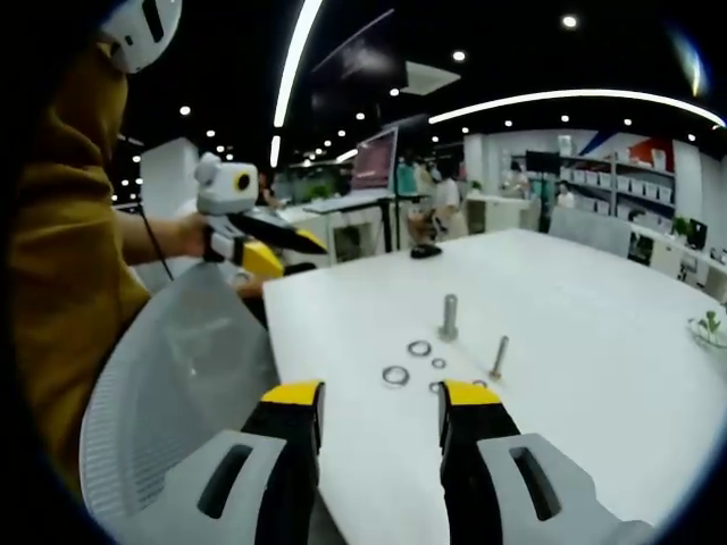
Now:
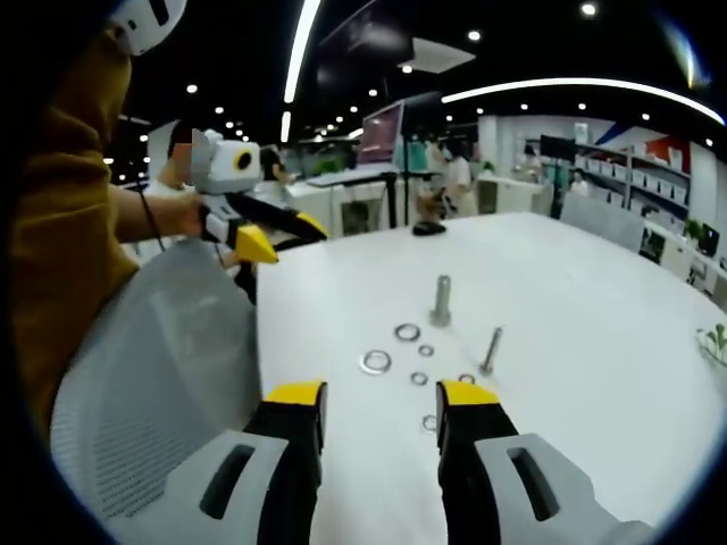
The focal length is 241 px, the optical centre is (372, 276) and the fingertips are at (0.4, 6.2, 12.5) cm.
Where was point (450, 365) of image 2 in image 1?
[462, 374]
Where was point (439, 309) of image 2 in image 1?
[446, 326]
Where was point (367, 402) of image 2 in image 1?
[390, 412]
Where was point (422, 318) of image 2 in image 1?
[431, 334]
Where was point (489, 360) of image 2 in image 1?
[497, 367]
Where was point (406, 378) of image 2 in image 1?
[423, 390]
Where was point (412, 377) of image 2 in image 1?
[429, 388]
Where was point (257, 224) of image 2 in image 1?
[261, 241]
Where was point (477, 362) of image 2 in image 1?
[486, 369]
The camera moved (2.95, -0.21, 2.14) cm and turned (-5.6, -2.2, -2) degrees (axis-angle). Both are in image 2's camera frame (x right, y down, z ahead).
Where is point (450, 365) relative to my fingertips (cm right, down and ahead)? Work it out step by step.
Match in image 1: (462, 374)
Lens distortion: too large to triangulate
Estimated depth ≈ 24.7 cm
Right of the camera ≈ 8.7 cm
Down from the camera ≈ 9.9 cm
Offset = (right, down, depth) - fingertips = (8.7, 9.9, 24.7) - (0.4, 6.2, 12.5) = (8.3, 3.7, 12.2) cm
Would closing now pinch that exact spot? no
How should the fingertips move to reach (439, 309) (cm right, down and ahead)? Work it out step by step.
Match in image 1: (446, 326)
Lens distortion: too large to triangulate
Estimated depth ≈ 30.2 cm
Right of the camera ≈ 8.6 cm
Down from the camera ≈ 4.3 cm
Offset = (right, down, depth) - fingertips = (8.6, 4.3, 30.2) - (0.4, 6.2, 12.5) = (8.2, -1.9, 17.7) cm
Would closing now pinch that exact spot? no
